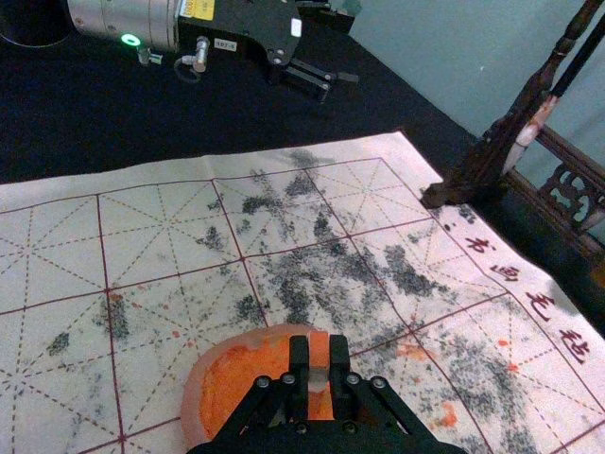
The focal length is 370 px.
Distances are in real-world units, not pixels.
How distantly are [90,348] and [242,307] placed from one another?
0.099 metres

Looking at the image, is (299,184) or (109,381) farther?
(299,184)

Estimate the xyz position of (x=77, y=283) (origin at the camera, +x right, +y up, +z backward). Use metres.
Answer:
(-0.157, -0.040, -0.261)

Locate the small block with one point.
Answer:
[319, 349]

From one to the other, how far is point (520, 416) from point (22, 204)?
401mm

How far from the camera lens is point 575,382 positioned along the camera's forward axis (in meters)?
0.261

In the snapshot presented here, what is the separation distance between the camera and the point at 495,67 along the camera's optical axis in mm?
456

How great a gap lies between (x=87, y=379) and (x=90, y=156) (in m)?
0.220

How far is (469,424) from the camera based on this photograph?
230mm

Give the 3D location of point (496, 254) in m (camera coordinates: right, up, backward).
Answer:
(0.182, -0.026, -0.343)

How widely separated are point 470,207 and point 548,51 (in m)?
0.193

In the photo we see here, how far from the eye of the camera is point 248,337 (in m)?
0.229

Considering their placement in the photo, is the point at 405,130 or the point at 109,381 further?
the point at 405,130

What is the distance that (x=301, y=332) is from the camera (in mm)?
237

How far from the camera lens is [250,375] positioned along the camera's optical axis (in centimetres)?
21.2

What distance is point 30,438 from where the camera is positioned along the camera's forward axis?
0.196m

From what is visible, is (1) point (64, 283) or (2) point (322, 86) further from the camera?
(2) point (322, 86)

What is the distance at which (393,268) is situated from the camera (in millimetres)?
315
